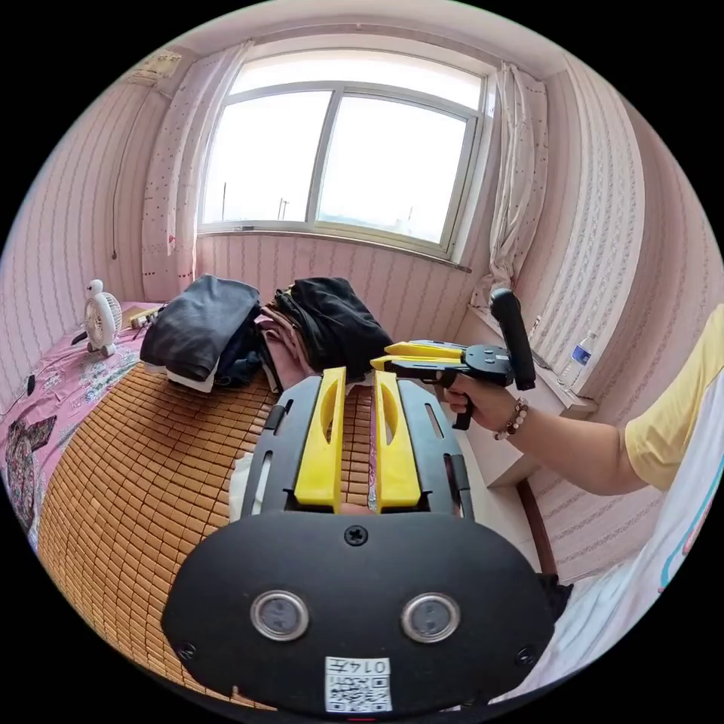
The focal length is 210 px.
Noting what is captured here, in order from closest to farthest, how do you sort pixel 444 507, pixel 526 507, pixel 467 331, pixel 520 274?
1. pixel 444 507
2. pixel 526 507
3. pixel 520 274
4. pixel 467 331

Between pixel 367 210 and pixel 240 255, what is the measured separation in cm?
89.1

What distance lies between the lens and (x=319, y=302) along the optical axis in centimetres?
50.3

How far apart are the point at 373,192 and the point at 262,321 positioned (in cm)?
115.0

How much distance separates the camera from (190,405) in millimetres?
444

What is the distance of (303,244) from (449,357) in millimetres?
1254

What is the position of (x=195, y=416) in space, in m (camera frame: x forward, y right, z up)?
(0.423, -0.418, -0.118)

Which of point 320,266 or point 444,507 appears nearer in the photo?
point 444,507

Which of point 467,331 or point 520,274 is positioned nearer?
point 520,274

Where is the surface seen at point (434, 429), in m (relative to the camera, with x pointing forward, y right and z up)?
(0.084, 0.029, -0.025)

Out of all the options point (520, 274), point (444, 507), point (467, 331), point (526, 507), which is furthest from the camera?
point (467, 331)

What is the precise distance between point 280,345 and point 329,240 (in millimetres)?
951

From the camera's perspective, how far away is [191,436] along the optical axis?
0.38 meters

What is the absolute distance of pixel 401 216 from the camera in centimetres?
115.4

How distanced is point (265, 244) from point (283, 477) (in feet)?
4.88

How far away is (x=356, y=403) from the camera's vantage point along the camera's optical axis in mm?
559

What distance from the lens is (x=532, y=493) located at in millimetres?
758

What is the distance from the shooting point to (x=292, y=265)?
3.997 ft

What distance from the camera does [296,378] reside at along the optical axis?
0.44 m

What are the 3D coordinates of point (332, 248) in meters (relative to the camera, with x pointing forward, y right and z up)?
(1.157, -0.185, 0.727)

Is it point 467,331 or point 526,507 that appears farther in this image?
point 467,331

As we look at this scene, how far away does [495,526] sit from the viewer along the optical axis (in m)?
0.71

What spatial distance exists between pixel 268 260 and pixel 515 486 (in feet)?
6.59
